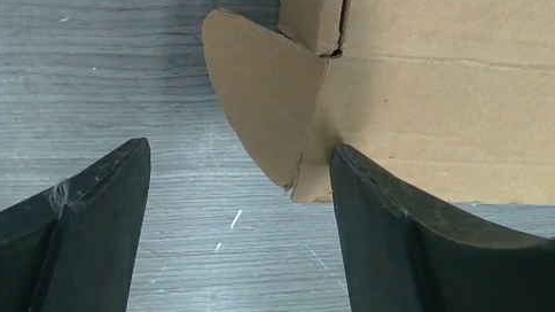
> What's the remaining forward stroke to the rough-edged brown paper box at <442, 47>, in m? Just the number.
0.014
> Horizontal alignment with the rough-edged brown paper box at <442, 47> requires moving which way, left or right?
right
